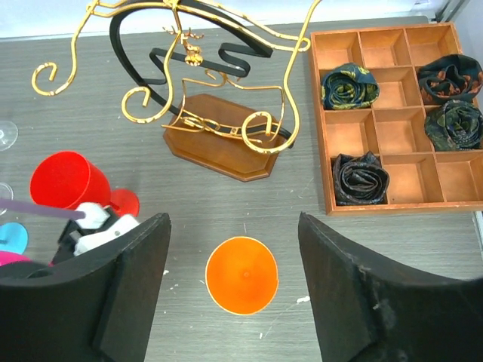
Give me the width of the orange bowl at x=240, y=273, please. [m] 0.081 m
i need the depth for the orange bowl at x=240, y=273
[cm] 41.4 cm
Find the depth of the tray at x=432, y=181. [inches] 18.8 in
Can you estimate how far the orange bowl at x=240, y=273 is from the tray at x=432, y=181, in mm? 345 mm
